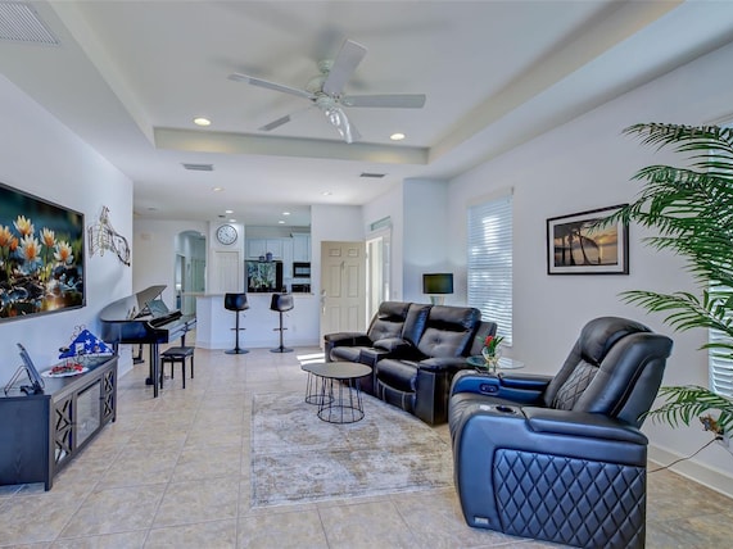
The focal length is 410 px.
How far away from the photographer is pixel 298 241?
35.9 feet

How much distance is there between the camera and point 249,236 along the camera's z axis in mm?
10570

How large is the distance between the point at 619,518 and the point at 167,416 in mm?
3553

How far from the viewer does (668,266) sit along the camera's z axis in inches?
111

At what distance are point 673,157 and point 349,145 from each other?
2.98 meters

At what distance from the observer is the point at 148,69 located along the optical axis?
2.93m

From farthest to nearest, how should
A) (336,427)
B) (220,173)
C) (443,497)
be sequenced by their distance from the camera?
(220,173) > (336,427) > (443,497)

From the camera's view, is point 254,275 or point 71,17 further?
point 254,275

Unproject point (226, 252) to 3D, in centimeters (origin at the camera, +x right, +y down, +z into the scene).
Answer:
(-343, -55, 978)

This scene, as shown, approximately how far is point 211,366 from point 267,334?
1.73 m

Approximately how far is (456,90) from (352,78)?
886mm

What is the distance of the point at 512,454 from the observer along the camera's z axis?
2051 mm

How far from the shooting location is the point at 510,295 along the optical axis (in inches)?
179

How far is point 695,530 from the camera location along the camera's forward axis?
2184 millimetres

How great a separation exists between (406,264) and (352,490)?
350 cm

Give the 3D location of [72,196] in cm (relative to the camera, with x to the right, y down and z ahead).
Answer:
(-276, -73, 368)

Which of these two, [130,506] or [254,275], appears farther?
[254,275]

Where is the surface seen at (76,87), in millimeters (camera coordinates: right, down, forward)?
(-2063, -1327, 2795)

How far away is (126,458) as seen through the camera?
9.41 ft

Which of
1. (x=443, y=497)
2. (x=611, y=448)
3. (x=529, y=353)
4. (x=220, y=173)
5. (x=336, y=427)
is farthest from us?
(x=220, y=173)

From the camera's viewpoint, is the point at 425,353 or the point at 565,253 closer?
the point at 565,253

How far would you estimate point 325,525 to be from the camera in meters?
2.15

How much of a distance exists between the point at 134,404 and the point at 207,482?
2039mm
